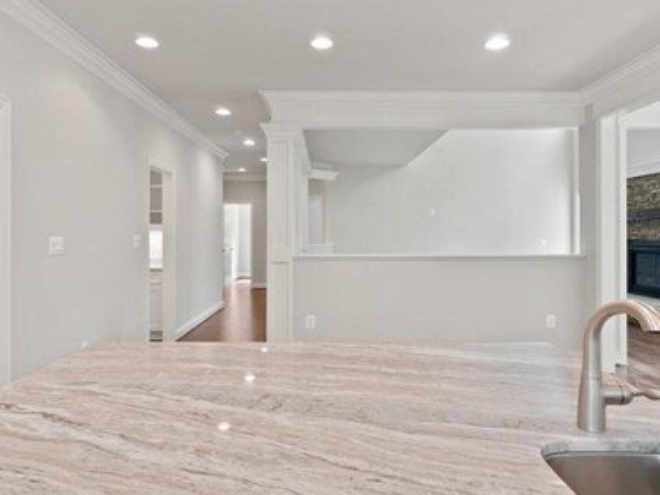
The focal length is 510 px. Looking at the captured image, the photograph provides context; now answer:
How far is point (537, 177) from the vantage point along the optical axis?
23.6 ft

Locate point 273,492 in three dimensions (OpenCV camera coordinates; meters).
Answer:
(-0.09, 0.37, 0.79)

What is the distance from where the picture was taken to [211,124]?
19.2ft

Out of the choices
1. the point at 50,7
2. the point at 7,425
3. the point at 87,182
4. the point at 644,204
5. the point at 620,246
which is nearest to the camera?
the point at 7,425

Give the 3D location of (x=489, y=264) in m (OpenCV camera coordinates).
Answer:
(1.50, 0.15, 4.80)

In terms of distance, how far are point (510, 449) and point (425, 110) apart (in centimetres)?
410

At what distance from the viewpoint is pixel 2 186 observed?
2665 millimetres

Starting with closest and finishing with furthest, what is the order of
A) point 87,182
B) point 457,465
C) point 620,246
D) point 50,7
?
point 457,465
point 50,7
point 87,182
point 620,246

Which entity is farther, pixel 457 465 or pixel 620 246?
pixel 620 246

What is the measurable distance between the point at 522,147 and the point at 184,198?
4607mm

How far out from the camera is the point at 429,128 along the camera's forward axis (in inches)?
188

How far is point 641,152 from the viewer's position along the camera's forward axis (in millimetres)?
6703

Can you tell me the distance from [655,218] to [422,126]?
13.2ft

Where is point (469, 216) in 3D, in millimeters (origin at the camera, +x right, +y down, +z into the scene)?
(2050, -462, 7463)

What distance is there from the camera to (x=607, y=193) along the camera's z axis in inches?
173

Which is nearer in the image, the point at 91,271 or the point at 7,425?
the point at 7,425

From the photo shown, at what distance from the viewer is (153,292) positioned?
5.95 meters

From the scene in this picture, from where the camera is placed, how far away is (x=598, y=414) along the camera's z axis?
1.01 meters

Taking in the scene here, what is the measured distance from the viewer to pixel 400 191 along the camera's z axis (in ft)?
25.6

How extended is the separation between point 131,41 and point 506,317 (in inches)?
152

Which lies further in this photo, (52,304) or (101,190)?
(101,190)

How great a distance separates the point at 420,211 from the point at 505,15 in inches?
194

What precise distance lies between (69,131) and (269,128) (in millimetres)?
1742
